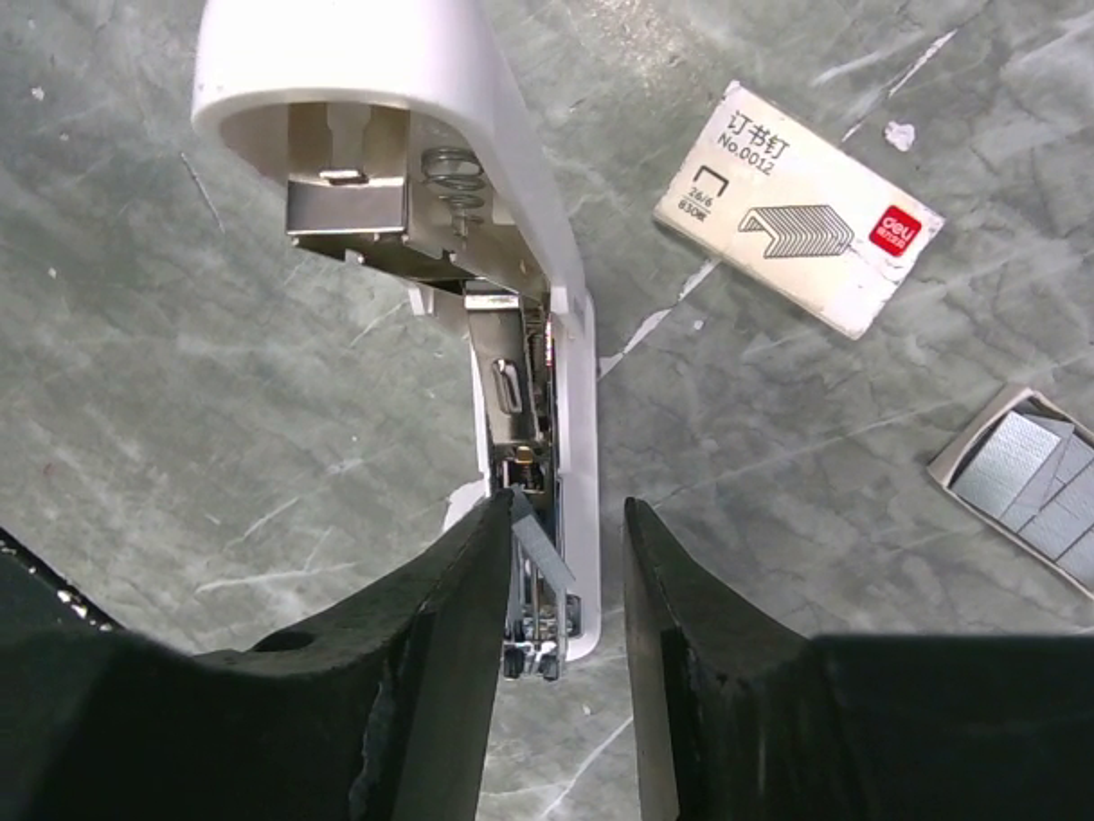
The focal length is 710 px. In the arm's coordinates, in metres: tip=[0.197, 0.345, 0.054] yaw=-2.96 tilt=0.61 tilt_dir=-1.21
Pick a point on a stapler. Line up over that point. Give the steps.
Stapler: pixel (382, 112)
Spot straight below the gripper: (575, 488)
Offset right in the picture ≈ -0.006 m
Offset up in the picture ≈ 0.069 m
Picture right, in the arm's axes = (cos(yaw), sin(yaw)) = (cos(-2.96), sin(-2.96)) = (-0.984, -0.181)
Picture up, in the arm's axes = (-sin(yaw), cos(yaw)) = (0.181, -0.984)
Move = offset right × picture right + offset up × picture up = -0.006 × (-0.984, -0.181) + 0.069 × (0.181, -0.984) = (0.018, -0.067) m
New position = tip + move = (0.197, 0.345) + (0.018, -0.067) = (0.215, 0.278) m
Distance to move = √(0.018² + (-0.067)²) = 0.069 m
Lined up before moving (within 0.02 m)? 0.069 ≥ 0.02, so no
